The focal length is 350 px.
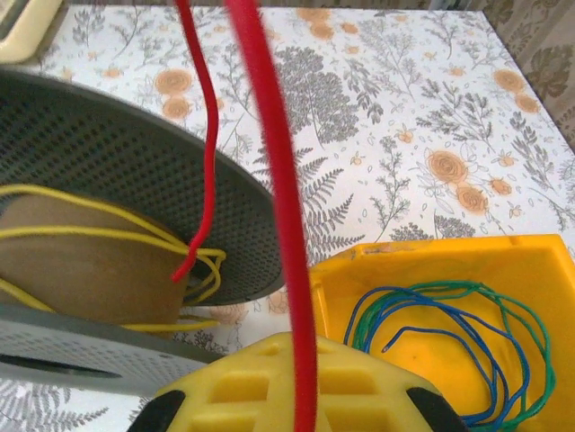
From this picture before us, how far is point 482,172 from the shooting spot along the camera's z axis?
358 mm

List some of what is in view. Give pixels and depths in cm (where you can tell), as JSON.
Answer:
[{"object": "red wire", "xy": [282, 179]}, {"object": "yellow tray", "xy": [547, 270], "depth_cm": 23.0}]

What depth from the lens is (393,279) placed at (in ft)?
0.827

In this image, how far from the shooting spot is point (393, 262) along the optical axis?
22.3 centimetres

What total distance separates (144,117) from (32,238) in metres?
0.068

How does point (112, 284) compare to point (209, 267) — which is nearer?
point (112, 284)

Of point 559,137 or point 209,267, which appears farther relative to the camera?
point 559,137

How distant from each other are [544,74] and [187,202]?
1.546 feet

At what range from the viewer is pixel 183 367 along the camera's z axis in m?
0.113

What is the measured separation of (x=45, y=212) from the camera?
0.135 m

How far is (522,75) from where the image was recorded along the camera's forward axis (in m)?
0.444

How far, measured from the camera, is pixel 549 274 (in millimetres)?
229

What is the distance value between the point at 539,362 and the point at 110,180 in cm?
28.5

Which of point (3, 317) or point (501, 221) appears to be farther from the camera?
point (501, 221)

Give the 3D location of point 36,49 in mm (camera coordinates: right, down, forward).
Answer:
(-277, -181, 378)

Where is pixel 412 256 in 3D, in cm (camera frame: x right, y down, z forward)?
(7.7, 2.5, 21.9)

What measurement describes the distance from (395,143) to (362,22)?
0.212 m

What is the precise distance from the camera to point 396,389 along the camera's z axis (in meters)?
0.063
